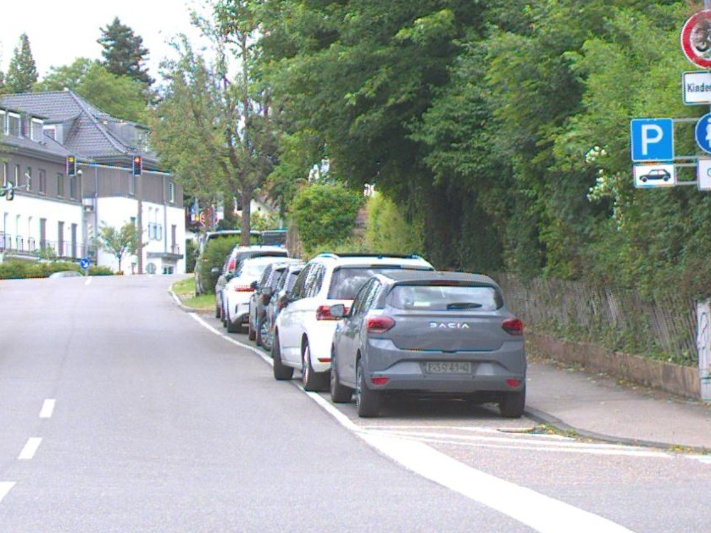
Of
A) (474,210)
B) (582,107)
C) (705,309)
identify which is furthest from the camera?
(474,210)

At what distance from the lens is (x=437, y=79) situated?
151ft

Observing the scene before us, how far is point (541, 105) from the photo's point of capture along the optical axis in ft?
123

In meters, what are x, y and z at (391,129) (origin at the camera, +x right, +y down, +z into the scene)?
(0.58, -2.25, 47.91)

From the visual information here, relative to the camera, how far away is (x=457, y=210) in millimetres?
54323

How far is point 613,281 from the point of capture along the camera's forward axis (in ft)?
124

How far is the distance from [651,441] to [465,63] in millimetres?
20237

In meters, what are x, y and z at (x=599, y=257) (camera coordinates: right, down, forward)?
(3.27, -0.12, 38.98)

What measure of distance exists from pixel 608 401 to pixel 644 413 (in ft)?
7.17

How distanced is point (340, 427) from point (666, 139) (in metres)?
4.33

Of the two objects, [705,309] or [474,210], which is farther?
[474,210]

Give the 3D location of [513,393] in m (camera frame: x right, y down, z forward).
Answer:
(1.66, 1.33, 30.52)

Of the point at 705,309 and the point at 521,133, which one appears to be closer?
the point at 705,309

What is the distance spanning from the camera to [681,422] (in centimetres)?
2858

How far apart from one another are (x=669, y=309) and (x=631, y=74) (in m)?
3.04

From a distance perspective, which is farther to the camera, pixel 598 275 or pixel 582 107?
pixel 598 275

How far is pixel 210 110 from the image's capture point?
71974mm

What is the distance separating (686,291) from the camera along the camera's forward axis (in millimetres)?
32746

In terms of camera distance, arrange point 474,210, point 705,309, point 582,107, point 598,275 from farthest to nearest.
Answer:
1. point 474,210
2. point 598,275
3. point 582,107
4. point 705,309

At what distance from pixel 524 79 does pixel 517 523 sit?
21297mm

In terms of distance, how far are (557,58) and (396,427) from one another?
950cm

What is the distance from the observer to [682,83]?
96.6ft

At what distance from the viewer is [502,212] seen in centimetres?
4813
